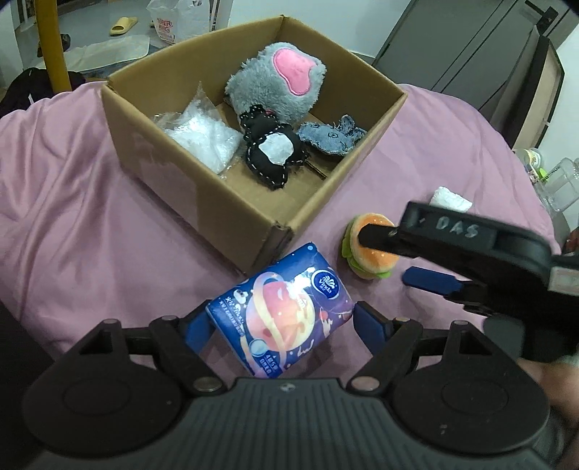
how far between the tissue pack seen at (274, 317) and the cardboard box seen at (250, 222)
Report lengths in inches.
1.8

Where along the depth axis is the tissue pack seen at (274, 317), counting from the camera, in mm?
123

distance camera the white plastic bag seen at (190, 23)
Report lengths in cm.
81.3

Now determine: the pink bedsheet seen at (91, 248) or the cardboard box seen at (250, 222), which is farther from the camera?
pink bedsheet

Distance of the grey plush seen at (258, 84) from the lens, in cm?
19.0

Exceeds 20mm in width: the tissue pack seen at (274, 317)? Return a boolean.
true

